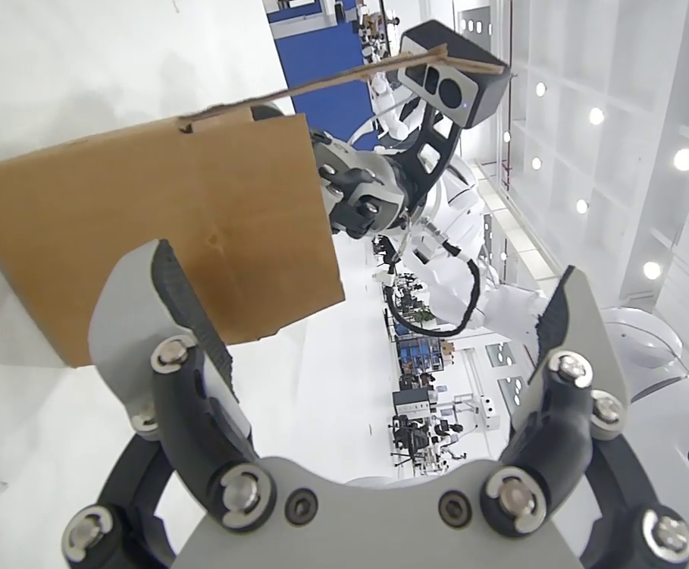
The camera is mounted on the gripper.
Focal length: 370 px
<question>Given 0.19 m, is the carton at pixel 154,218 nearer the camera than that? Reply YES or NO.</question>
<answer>YES</answer>
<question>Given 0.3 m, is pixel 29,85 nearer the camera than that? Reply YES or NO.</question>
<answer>YES</answer>
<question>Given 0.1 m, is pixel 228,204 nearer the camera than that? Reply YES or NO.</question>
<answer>NO</answer>
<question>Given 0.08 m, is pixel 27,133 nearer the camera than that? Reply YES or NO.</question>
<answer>NO</answer>
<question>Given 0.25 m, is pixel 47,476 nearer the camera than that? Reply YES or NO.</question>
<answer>YES</answer>
